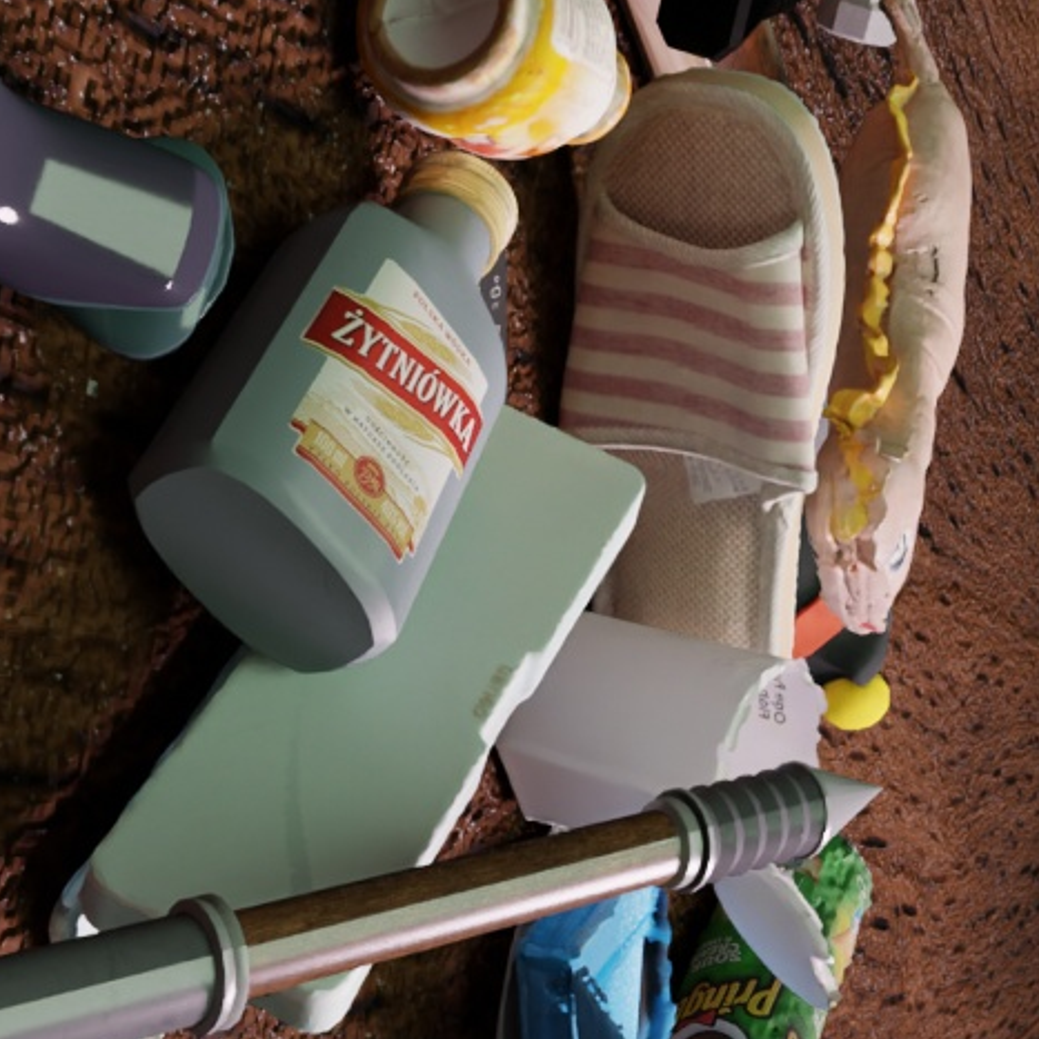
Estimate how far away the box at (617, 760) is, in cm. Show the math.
Opposite edges: (496, 749), (836, 974)
Actual size ≈ 13.8 cm
Apparent size = √((836 - 496)² + (974 - 749)²) = 408 px
Focal length ≈ 2040 px
Depth = focal length × actual size / apparent size = 2040 × 13.8 / 408 = 69.0 cm
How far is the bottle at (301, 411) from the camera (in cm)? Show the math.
Opposite edges: (471, 155), (234, 635)
Actual size ≈ 13.8 cm
Apparent size = √((471 - 234)² + (635 - 155)²) = 535 px
Depth = focal length × actual size / apparent size = 2040 × 13.8 / 535 = 52.6 cm
